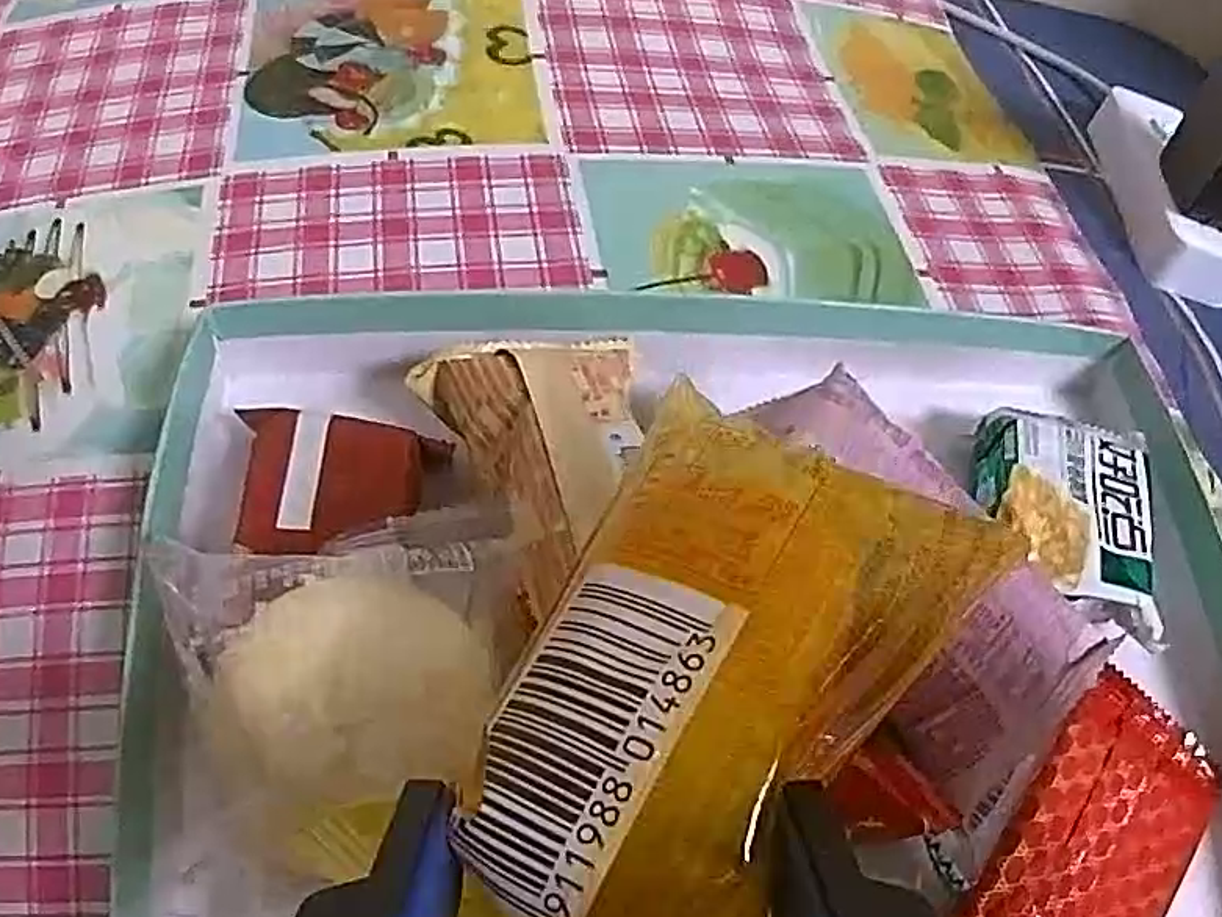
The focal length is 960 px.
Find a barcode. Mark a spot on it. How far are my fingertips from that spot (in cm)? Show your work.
Where the fingertips would meet: pixel (602, 811), depth ≈ 13.1 cm
Barcode: pixel (686, 647), depth ≈ 10.9 cm
Forward = object depth − fingertip depth = 10.9 − 13.1 = -2.2 cm
Right of the fingertips ≈ 1.0 cm
Down from the fingertips ≈ -2.5 cm
Total distance = √(forward² + right² + down²) = √((-2.2)² + 1.0² + (-2.5)²) = 3.5 cm
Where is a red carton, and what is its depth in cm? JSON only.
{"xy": [329, 471], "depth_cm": 22.3}
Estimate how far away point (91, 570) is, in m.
0.232
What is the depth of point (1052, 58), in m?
0.425
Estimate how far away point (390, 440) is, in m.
0.229
